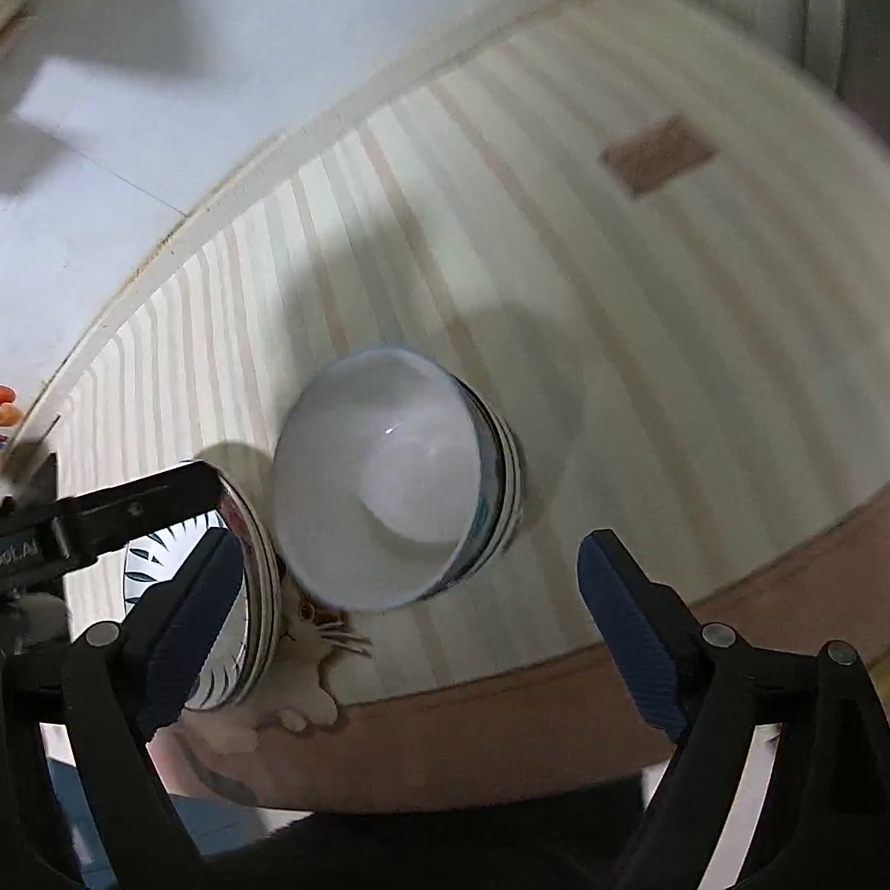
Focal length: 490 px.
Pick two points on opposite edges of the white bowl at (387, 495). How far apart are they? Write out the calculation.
Physical size ~ 11.3 cm
Edges: (387, 347), (387, 608)
Size in the image = 608 - 347 = 261 px
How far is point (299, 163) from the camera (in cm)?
43.9
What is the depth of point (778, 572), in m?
0.183
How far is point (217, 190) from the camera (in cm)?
44.1
